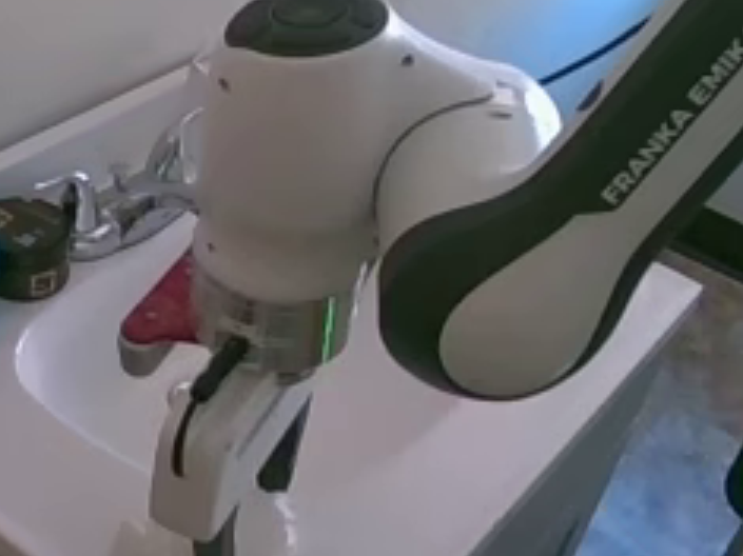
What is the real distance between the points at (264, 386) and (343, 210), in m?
0.109
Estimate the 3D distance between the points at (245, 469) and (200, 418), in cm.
6.6
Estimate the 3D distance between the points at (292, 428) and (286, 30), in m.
0.289
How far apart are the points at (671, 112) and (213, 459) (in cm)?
26.5
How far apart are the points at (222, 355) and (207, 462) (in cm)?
5.4
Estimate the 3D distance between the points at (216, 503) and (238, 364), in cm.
7.2
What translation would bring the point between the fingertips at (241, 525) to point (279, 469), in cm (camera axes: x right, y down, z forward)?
2.4, -3.5, 1.1
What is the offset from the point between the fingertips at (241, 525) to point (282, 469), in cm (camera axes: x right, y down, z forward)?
2.6, -3.5, 1.0
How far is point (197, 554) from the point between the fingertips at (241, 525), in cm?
5.6
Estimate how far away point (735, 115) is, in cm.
46.2
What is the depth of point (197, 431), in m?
0.601
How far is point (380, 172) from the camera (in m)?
0.579
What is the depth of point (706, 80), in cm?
45.1
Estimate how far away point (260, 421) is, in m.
0.655
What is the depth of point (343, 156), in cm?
54.6
